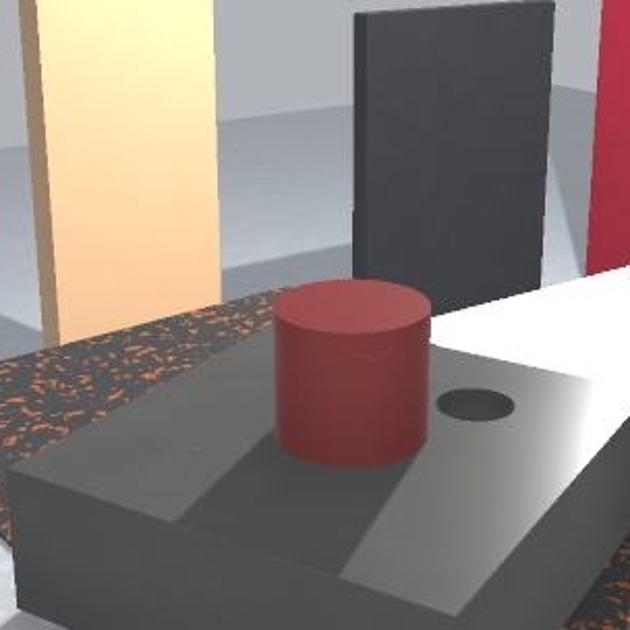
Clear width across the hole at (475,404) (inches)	1.2 inches
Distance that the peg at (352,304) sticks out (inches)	1.9 inches
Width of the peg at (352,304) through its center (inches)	2.1 inches
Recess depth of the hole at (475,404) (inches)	0.3 inches
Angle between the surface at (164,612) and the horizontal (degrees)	90 deg
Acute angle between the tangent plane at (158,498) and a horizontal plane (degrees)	0 deg
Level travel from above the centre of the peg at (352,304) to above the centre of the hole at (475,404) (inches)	2.0 inches
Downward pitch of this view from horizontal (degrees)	20 deg
